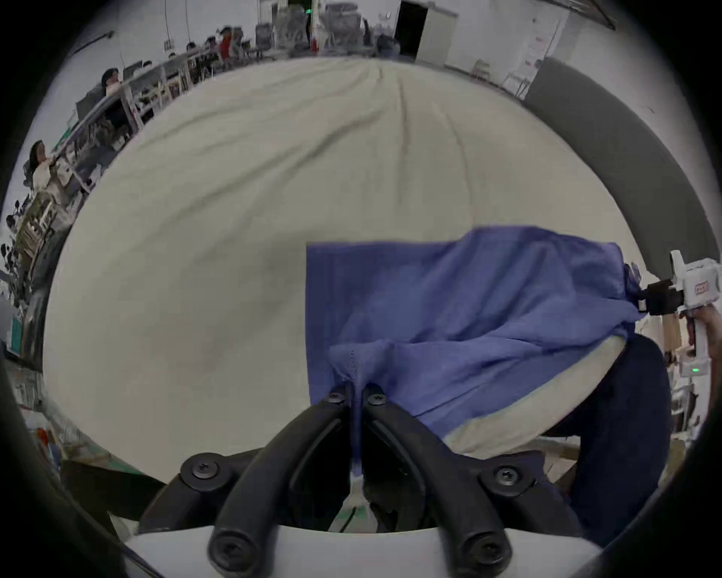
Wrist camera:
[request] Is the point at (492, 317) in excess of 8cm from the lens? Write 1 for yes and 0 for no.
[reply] 1
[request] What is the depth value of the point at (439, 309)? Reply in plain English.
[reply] 16.1cm.
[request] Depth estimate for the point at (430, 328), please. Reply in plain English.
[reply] It's 15.6cm away.
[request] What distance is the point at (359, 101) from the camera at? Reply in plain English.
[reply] 26.2cm or so.
